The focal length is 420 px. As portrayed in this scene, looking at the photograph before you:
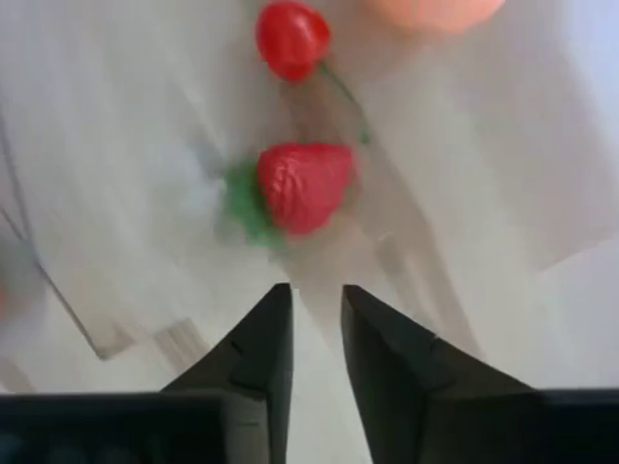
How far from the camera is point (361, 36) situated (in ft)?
0.503

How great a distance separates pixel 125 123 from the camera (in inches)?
6.09

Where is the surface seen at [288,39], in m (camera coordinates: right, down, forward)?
(-0.007, -0.063, 0.138)

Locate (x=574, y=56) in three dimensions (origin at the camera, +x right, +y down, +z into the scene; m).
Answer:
(0.098, -0.065, 0.159)

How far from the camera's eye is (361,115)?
0.159 m

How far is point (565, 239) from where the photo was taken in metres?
0.174

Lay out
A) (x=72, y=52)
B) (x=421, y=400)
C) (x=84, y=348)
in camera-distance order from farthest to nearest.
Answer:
1. (x=84, y=348)
2. (x=72, y=52)
3. (x=421, y=400)

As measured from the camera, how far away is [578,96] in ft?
0.534

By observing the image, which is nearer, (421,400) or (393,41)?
(421,400)

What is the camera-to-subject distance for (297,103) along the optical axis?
157 mm

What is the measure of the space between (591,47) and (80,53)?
0.616ft

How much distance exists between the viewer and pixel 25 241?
162 millimetres

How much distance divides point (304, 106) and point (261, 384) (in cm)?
12.0

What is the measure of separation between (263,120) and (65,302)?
0.110 meters

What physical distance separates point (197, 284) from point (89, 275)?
44 mm

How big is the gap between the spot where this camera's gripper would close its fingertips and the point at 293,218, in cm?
4.6

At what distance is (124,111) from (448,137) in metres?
0.123

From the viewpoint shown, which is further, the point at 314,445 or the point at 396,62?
the point at 314,445

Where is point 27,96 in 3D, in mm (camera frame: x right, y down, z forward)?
(-105, -51, 151)

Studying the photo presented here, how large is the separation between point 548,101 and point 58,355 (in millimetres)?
222

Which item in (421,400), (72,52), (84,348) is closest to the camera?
(421,400)

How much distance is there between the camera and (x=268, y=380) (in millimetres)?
60

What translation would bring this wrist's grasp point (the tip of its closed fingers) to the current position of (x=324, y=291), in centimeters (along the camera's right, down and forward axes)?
(0.1, 0.6, 6.3)

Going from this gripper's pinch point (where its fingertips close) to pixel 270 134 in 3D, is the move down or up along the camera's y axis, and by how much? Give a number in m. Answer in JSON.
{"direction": "up", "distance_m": 0.055}

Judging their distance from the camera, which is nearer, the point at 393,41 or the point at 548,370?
the point at 393,41

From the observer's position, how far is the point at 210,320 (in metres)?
0.173

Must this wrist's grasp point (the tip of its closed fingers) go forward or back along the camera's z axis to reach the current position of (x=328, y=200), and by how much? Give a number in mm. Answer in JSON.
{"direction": "forward", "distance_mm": 41}
